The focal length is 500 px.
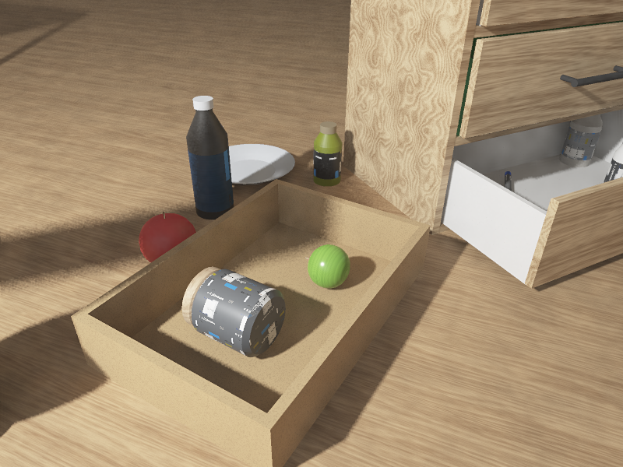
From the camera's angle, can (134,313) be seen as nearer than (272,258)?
Yes

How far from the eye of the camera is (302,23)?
7.393ft

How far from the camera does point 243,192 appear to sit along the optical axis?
0.919 m

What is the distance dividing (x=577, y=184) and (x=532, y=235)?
13.90 inches

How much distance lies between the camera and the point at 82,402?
1.735ft

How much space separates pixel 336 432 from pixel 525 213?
370mm

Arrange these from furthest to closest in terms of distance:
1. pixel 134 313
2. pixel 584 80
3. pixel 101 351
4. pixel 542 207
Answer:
1. pixel 542 207
2. pixel 584 80
3. pixel 134 313
4. pixel 101 351

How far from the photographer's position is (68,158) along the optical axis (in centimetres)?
103.6

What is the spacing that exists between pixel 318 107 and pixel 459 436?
98.7 cm

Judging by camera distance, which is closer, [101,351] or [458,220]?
[101,351]

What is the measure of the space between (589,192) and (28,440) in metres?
0.684

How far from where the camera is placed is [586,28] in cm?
71.5

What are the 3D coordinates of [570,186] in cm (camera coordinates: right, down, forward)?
(47.6, -8.7, 91.5)

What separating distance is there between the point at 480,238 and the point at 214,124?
1.435 ft

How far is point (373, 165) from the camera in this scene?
91.4 centimetres

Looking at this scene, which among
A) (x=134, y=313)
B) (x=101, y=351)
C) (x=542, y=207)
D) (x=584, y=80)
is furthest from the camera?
(x=542, y=207)

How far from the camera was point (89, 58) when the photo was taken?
170.7 centimetres

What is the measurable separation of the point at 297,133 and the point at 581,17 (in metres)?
0.617

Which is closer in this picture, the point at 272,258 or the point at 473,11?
the point at 473,11

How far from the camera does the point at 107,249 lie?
30.05 inches

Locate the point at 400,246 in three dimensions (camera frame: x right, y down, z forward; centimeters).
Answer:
(12.9, 1.9, 71.8)

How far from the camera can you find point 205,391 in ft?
1.474

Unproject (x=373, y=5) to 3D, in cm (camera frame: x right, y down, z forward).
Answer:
(9.9, -36.5, 79.6)
